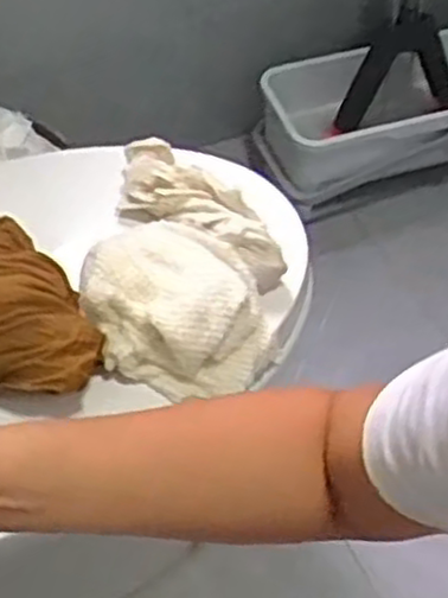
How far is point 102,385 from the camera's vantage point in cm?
71.9

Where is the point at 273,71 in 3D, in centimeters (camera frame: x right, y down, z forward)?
(7.5, -34.9, 133.1)

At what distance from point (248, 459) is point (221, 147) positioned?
1182mm

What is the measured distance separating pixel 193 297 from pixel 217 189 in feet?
0.424

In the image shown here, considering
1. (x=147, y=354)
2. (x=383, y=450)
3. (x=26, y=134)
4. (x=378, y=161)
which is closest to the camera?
(x=383, y=450)

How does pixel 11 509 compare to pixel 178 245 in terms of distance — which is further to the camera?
pixel 178 245

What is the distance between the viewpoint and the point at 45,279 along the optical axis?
691 mm

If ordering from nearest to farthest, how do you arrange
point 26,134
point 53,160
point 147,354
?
1. point 147,354
2. point 53,160
3. point 26,134

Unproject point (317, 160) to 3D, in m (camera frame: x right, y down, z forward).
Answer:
(0.139, -0.207, 1.300)

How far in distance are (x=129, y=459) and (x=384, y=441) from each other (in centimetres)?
12.5

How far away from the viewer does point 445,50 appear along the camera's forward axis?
4.689 feet

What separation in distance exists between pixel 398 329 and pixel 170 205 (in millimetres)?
746

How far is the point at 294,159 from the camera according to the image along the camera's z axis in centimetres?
131.6

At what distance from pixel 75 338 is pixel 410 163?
924 mm

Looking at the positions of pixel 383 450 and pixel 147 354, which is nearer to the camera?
pixel 383 450

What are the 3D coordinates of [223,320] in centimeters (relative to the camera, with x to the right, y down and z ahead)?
(-0.1, 1.8, 71.5)

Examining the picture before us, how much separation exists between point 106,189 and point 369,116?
75.0 cm

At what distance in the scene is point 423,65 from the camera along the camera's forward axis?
55.32 inches

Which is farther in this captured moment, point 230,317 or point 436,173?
point 436,173

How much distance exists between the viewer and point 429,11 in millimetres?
1402

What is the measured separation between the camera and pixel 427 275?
1.444 metres

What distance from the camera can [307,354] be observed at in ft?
4.671

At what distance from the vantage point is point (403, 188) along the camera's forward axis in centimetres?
145.7
